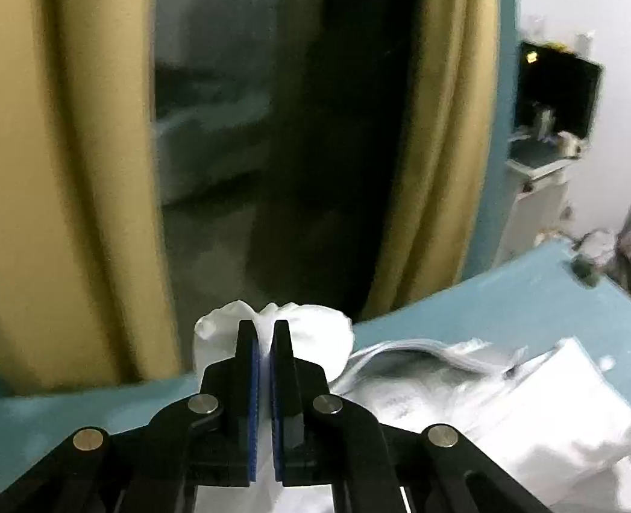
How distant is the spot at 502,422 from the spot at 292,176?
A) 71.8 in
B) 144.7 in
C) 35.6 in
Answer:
C) 35.6 in
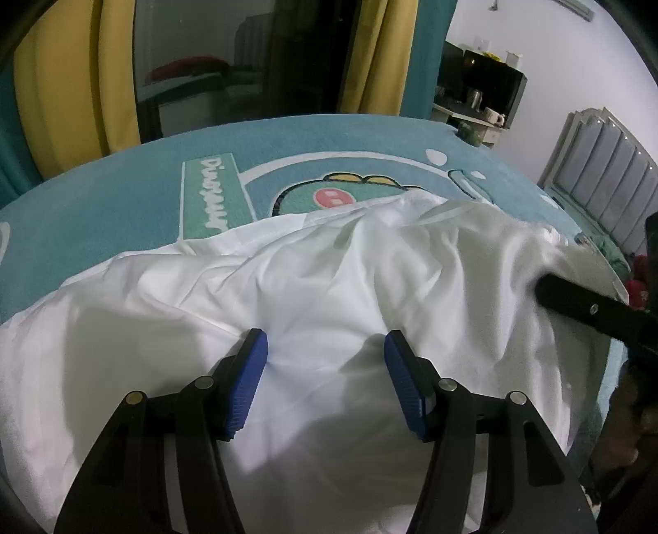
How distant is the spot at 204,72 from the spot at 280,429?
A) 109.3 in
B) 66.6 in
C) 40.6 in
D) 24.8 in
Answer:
C) 40.6 in
